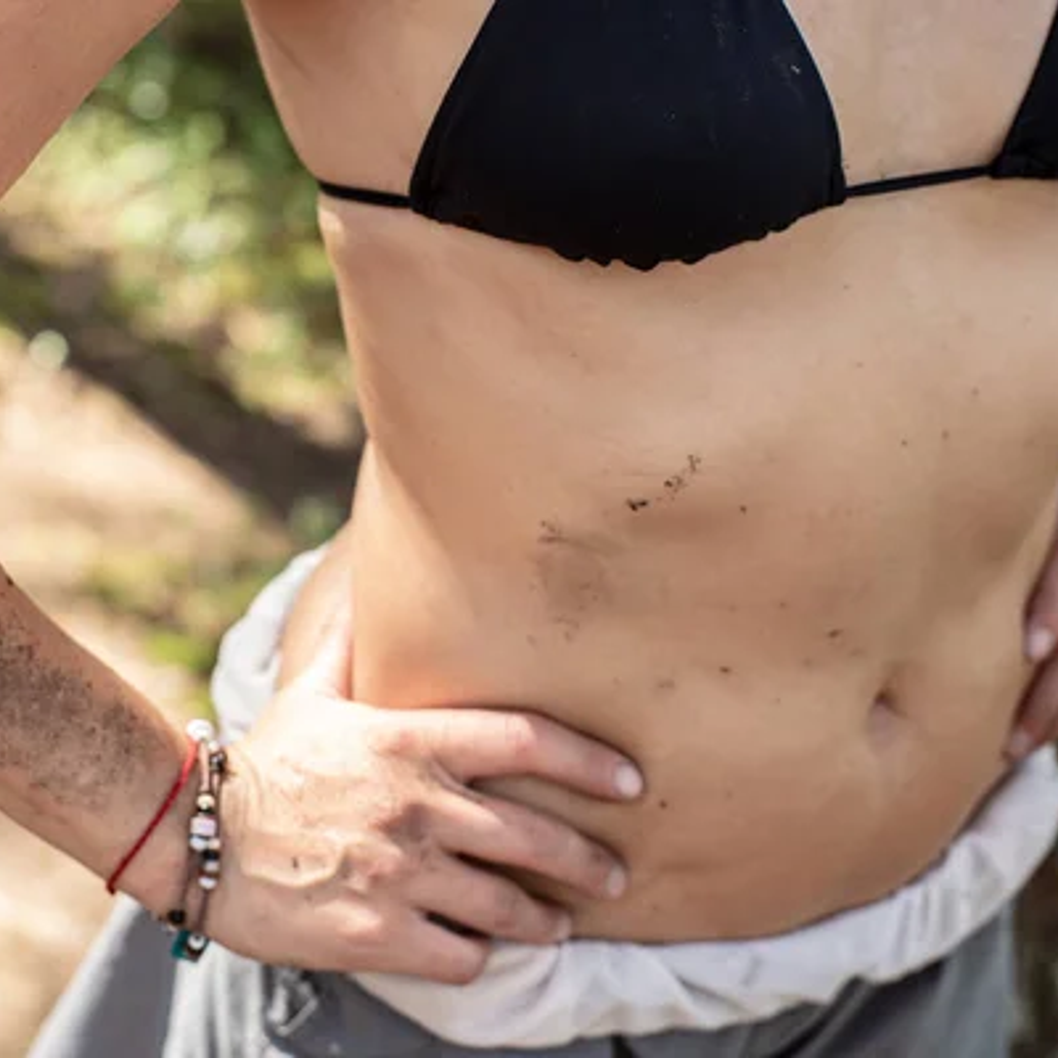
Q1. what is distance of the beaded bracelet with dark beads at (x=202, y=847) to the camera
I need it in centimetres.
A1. Approximately 90.2 cm.

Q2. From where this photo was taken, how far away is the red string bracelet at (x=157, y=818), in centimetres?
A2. Approximately 89.9 cm.

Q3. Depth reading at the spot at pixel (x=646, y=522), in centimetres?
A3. Approximately 84.8 cm.

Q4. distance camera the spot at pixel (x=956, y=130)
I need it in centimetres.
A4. Approximately 84.2 cm.

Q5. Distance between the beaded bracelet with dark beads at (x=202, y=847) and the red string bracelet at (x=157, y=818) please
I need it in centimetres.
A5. Approximately 1.5 cm.

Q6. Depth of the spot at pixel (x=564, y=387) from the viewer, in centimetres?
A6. Approximately 83.4 cm.

